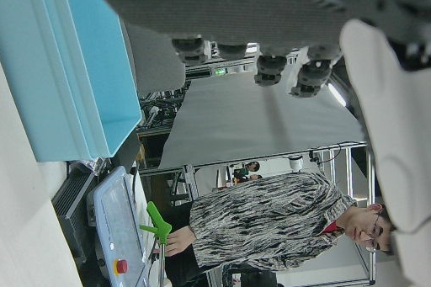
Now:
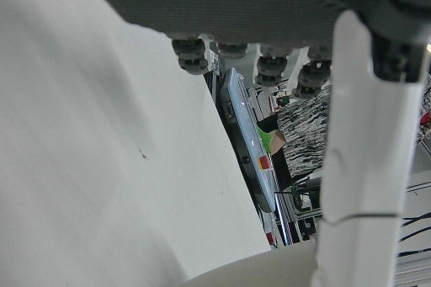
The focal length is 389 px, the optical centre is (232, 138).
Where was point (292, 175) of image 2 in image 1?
[200, 265]
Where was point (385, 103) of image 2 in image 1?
moved
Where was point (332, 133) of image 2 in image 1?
moved
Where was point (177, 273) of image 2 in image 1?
out of view
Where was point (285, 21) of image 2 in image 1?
on the gripper
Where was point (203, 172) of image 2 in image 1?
out of view
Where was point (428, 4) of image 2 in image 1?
on the gripper
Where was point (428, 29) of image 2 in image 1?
on the gripper
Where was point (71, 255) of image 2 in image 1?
out of view
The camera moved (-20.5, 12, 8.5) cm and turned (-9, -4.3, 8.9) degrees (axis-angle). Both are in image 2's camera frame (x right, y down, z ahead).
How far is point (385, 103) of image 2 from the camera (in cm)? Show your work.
In image 1: it moved, so can't triangulate
Estimated depth ~ 8.0 cm
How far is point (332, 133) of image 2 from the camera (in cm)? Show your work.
In image 1: it moved, so can't triangulate
Estimated depth ~ 9.1 cm
